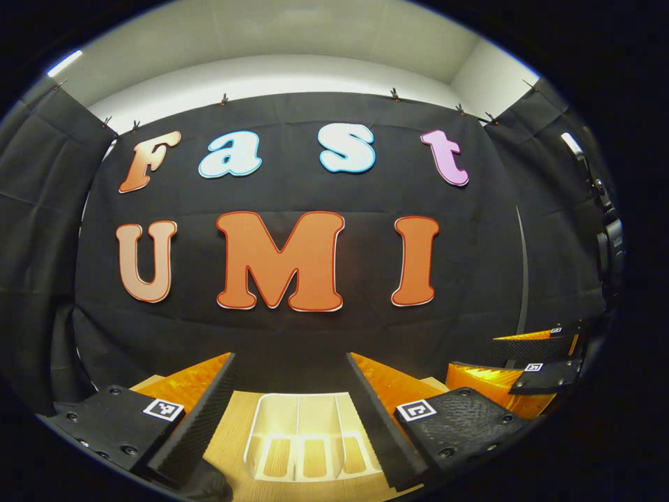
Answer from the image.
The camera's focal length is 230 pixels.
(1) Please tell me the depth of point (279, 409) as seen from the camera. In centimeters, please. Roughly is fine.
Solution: Close to 40 centimeters.
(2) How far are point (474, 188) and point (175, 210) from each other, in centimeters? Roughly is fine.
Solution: It comes to 113 centimeters.
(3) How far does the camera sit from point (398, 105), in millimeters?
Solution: About 768 millimeters from the camera.
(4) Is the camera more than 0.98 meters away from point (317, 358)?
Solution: No
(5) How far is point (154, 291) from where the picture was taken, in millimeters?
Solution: The camera is 556 millimeters from point (154, 291).
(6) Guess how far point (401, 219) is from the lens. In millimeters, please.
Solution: 700 millimeters, roughly.
